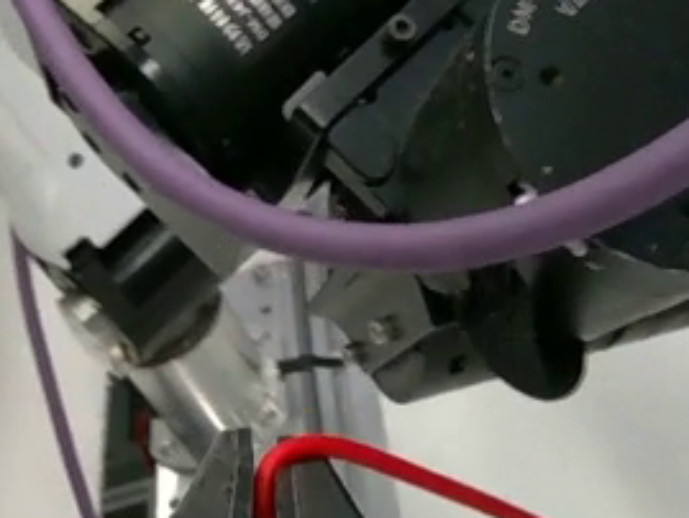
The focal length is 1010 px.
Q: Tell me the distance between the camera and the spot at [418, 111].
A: About 7.0 inches.
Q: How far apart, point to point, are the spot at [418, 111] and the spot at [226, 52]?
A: About 1.7 inches.
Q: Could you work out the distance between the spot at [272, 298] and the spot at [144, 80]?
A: About 16.5 inches.
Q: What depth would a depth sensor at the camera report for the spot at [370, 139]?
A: About 7.4 inches.
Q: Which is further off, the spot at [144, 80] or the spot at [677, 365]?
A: The spot at [677, 365].
